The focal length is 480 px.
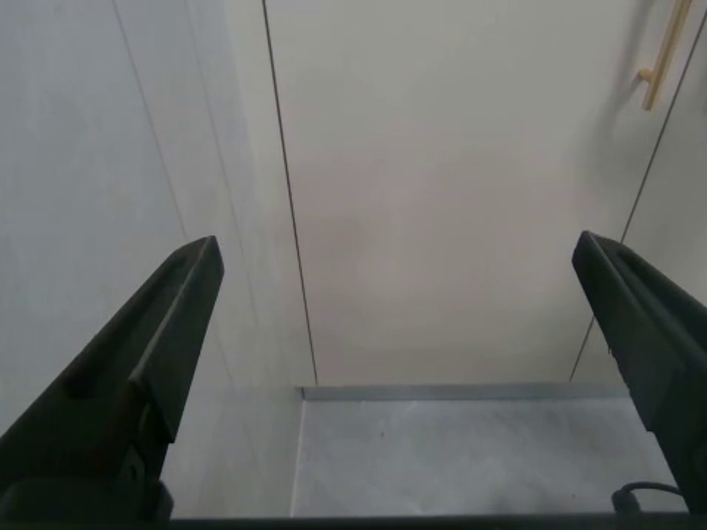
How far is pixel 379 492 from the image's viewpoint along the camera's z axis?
69.1 centimetres

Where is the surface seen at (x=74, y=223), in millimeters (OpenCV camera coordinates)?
(-110, -16, 191)

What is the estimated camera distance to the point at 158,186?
10.28 inches

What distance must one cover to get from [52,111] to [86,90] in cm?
2.4

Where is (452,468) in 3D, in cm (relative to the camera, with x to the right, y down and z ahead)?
(14.8, 30.5, 70.9)

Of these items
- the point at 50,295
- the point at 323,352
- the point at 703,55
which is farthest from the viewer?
the point at 323,352

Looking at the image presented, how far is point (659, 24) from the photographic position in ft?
1.347

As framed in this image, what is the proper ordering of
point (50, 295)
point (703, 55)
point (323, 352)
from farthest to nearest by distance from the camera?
point (323, 352), point (703, 55), point (50, 295)

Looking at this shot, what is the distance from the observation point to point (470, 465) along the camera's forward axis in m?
0.712

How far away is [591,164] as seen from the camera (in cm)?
49.2

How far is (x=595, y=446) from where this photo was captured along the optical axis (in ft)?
2.373

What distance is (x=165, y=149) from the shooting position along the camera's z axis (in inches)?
10.63

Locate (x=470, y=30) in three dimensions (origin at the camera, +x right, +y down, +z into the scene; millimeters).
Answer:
(100, -202, 411)

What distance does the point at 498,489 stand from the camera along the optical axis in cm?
68.3

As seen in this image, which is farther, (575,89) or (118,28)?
(575,89)

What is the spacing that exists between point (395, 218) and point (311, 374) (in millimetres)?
282

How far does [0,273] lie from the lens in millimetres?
162

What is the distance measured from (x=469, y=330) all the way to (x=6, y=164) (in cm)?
56.0

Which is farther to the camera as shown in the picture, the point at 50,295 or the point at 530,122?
the point at 530,122

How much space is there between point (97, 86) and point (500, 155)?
1.248 ft

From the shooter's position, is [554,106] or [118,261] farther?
[554,106]

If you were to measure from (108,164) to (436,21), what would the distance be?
30.9 centimetres

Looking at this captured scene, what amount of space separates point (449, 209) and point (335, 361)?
0.279 metres
